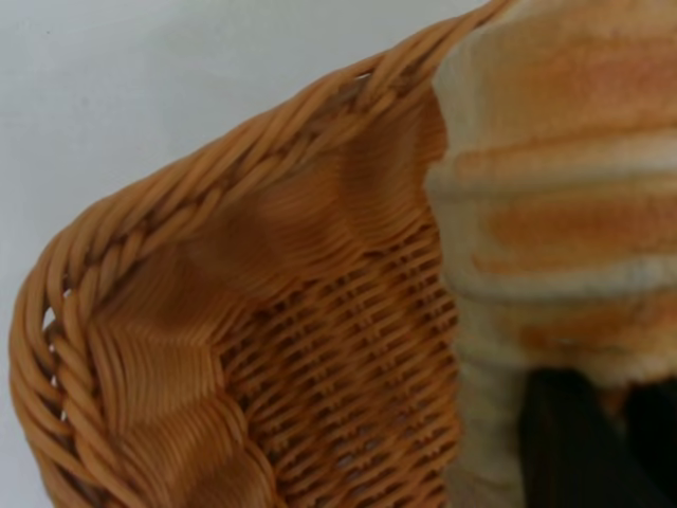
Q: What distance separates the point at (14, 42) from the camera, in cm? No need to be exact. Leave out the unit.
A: 19
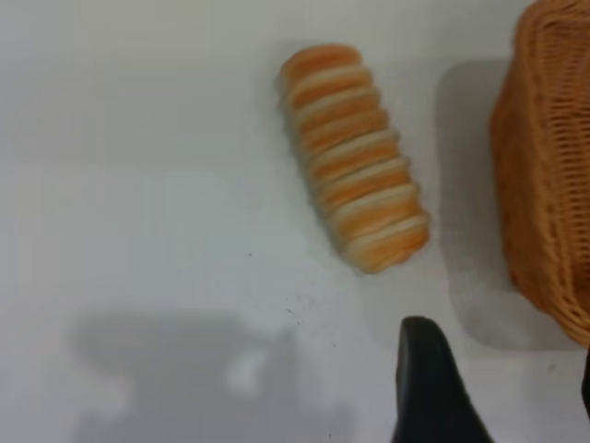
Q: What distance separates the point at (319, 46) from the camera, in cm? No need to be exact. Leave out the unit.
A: 31
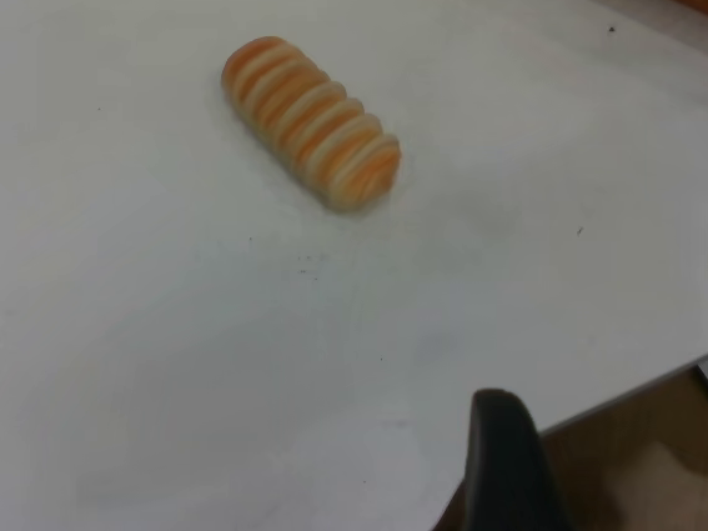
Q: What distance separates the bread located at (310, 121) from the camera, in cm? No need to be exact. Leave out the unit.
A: 46
